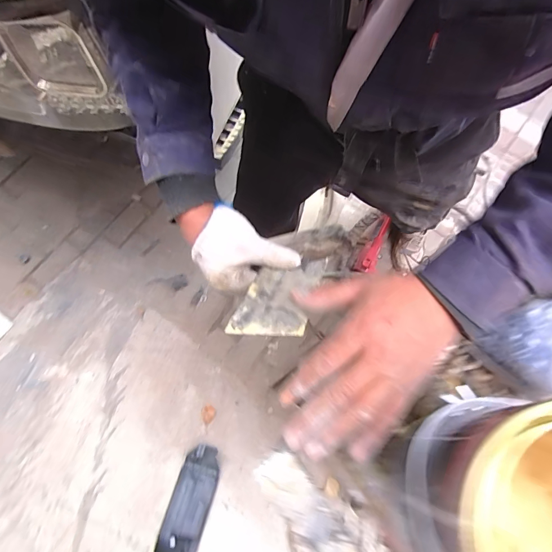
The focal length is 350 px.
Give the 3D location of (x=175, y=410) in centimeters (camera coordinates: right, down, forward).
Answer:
(-32.8, 44.2, 112.6)

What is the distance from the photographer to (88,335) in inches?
47.26

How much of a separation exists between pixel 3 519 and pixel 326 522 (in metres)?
1.094

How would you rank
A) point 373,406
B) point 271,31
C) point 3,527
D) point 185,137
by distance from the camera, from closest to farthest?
point 271,31, point 373,406, point 185,137, point 3,527

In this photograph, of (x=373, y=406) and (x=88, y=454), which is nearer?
(x=373, y=406)

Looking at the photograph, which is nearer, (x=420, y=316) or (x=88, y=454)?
(x=420, y=316)

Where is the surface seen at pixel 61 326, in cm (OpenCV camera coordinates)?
(-73.2, 17.9, 120.4)

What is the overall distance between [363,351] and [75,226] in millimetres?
1439

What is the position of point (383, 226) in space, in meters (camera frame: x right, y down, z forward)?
(0.380, -0.170, 1.248)

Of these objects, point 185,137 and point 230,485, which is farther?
point 230,485

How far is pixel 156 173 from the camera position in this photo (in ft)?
1.332

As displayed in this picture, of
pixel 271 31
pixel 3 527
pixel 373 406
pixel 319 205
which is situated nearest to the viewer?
pixel 271 31

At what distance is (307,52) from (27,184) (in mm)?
1588

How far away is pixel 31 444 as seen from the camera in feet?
3.395

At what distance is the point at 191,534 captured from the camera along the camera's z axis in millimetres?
962

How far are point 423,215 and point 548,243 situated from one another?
597mm

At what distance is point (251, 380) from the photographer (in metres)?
1.189

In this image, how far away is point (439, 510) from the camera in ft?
0.729

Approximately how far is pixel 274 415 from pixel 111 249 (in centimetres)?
86.2

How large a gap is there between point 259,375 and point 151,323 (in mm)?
428

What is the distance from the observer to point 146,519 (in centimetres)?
97.0

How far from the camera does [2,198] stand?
1.438 m

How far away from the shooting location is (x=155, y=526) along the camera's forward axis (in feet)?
3.164
